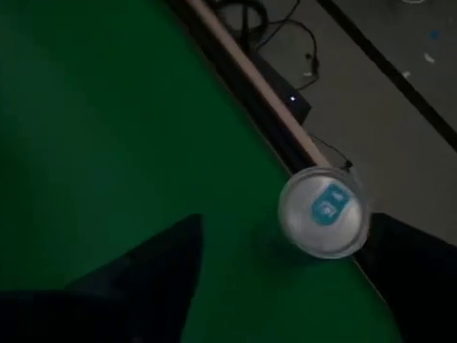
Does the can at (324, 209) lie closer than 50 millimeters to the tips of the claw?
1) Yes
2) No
2

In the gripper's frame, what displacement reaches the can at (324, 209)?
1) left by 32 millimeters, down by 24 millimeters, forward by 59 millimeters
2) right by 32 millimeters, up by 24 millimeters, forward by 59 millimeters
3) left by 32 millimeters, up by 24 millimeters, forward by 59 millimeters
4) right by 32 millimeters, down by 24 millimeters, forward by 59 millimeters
4

